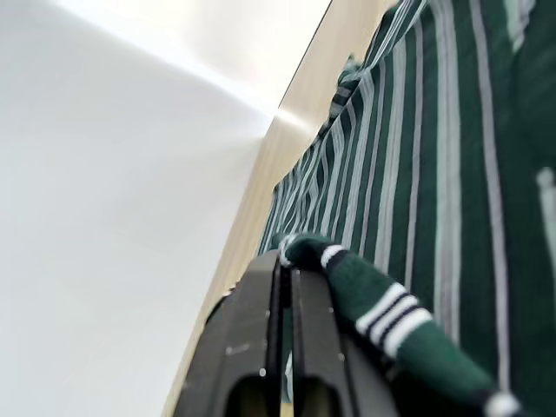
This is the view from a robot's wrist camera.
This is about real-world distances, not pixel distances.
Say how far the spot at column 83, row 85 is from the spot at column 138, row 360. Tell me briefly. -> It comes to 0.708 m.
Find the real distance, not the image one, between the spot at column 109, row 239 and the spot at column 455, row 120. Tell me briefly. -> I get 0.683 m.
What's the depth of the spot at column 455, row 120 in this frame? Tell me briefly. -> Around 0.139 m.
